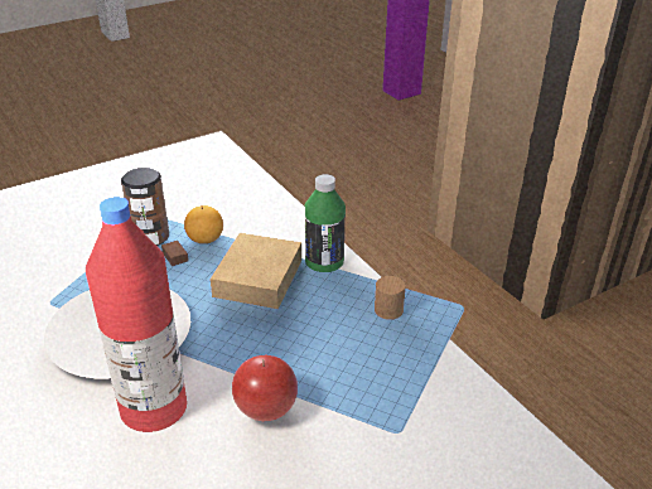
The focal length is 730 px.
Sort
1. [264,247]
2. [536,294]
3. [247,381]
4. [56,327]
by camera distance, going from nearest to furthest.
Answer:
[247,381] → [56,327] → [264,247] → [536,294]

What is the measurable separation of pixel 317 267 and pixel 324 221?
0.092m

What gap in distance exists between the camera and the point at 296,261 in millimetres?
1170

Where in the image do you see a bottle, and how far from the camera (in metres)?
[136, 322], 0.803 metres

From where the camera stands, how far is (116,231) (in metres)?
0.764

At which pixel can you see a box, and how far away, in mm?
(256,270), 1120 mm

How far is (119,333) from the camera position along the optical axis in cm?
81.1

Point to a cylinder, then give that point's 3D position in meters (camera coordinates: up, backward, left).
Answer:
(390, 298), at (-0.077, -1.061, -0.092)

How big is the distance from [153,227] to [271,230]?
0.670 feet

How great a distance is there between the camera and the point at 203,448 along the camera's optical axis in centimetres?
88.9

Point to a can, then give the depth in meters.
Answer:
(146, 202), 1.177 meters

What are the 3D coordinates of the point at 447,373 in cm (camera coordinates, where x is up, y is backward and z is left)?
(-17.5, -99.7, -16.3)

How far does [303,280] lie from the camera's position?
1.161 meters

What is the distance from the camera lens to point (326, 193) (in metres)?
1.113

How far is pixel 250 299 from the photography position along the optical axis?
1.105 m

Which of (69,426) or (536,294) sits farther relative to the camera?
(536,294)

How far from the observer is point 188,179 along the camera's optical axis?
4.644ft

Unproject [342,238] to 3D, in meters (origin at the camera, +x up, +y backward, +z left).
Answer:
(0.009, -1.159, -0.025)

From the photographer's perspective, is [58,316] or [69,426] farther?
[58,316]

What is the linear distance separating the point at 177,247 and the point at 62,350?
27.1cm

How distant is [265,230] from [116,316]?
506 millimetres
